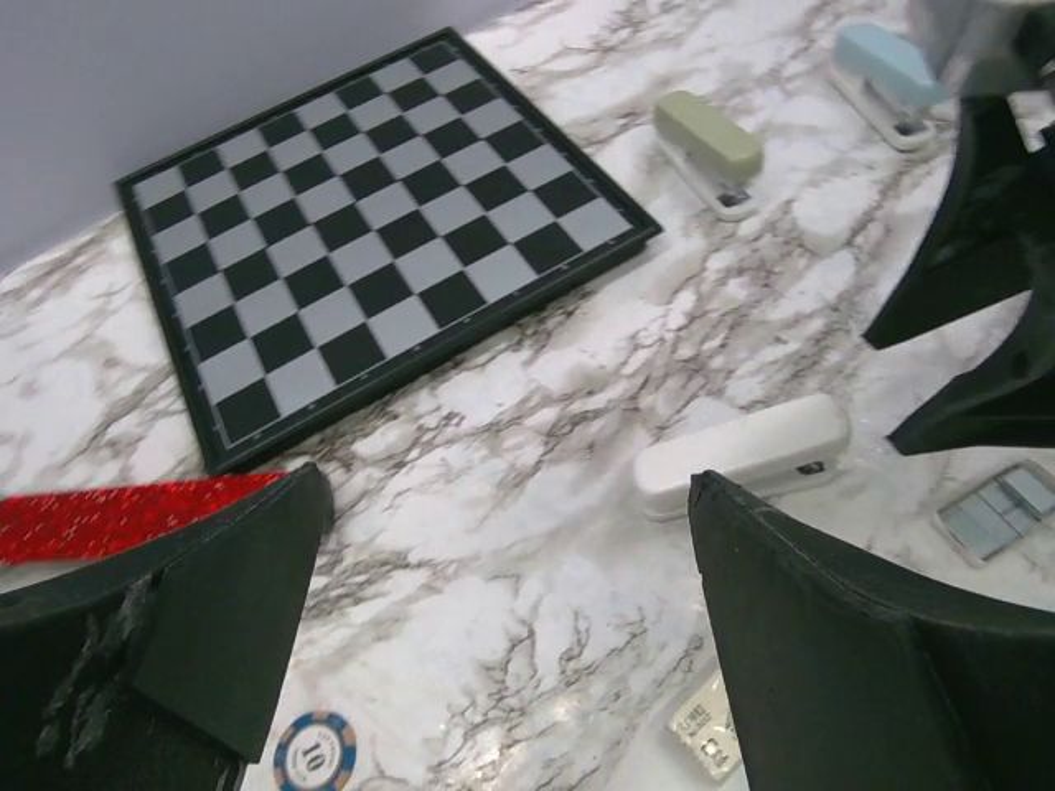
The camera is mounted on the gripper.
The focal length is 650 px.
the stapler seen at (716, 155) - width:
5.3 cm.
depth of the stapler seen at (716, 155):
40.9 cm.
